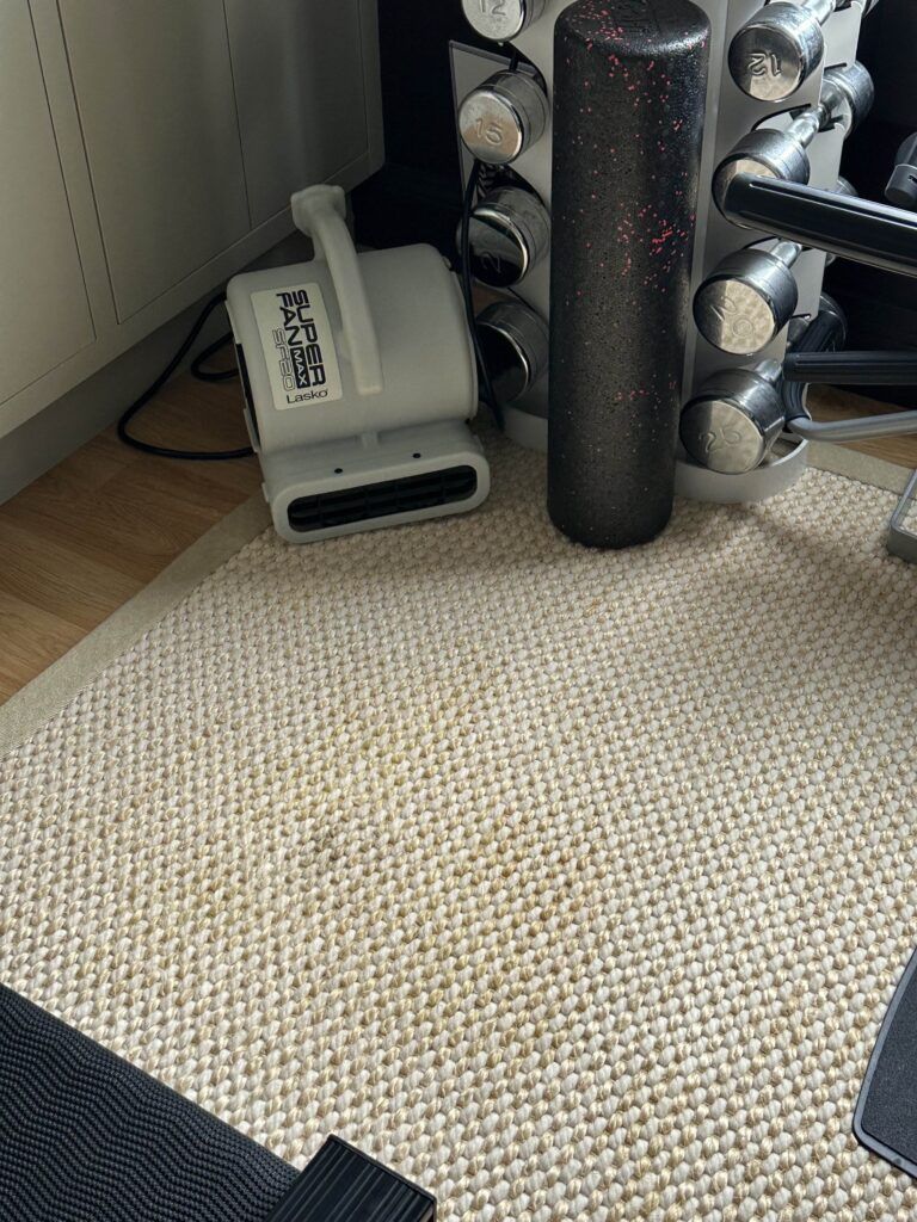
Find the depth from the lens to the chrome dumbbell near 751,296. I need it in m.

1.95

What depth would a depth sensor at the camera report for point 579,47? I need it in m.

1.82

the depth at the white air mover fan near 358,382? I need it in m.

2.06

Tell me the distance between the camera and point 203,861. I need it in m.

1.83

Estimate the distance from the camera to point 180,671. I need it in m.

2.00

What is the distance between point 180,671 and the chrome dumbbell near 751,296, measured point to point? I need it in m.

0.66

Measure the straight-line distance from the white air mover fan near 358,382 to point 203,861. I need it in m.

0.53

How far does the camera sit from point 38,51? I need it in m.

1.95

